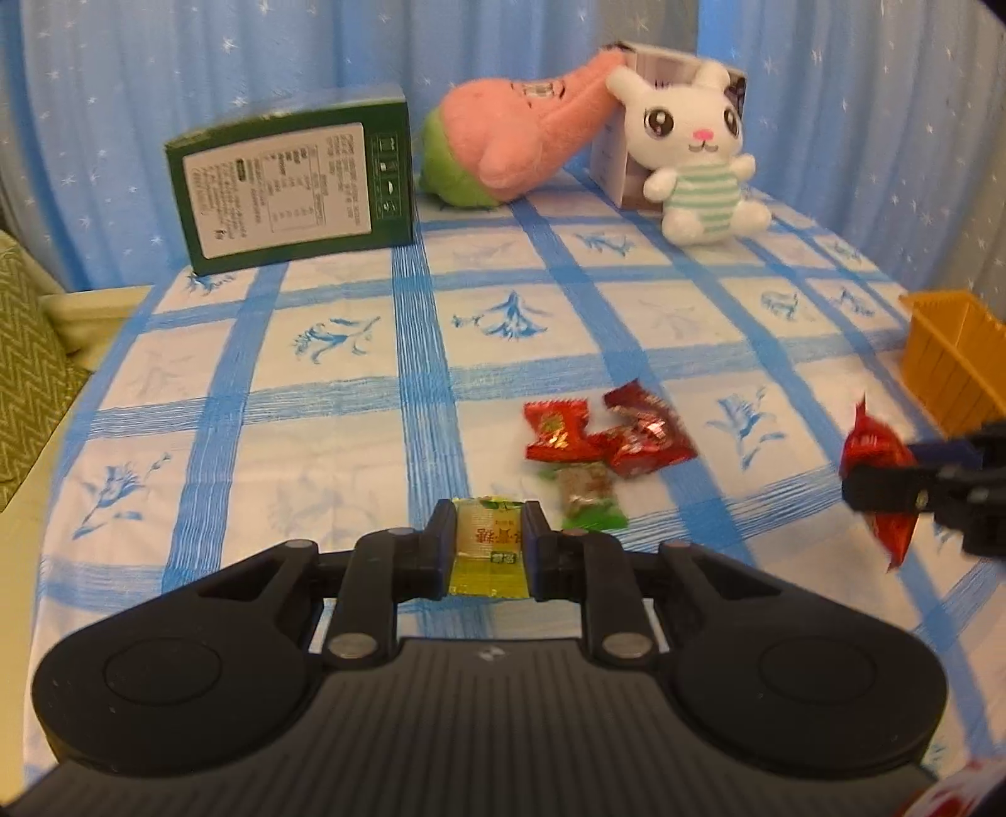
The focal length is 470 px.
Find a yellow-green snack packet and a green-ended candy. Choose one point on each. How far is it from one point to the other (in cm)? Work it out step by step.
Yellow-green snack packet: pixel (488, 553), depth ≈ 13.0 cm
Green-ended candy: pixel (588, 497), depth ≈ 19.9 cm
Gap across the image ≈ 4.3 cm
Depth gap = 19.9 - 13.0 = 6.9 cm
Distance = √(gap across the image² + depth gap²) = √(4.3² + 6.9²) = 8.1 cm
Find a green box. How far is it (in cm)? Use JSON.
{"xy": [296, 189], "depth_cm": 33.2}
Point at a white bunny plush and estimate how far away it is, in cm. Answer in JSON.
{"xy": [698, 158], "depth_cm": 36.3}
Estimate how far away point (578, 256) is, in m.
0.38
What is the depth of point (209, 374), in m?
0.26
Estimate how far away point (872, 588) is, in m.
0.17
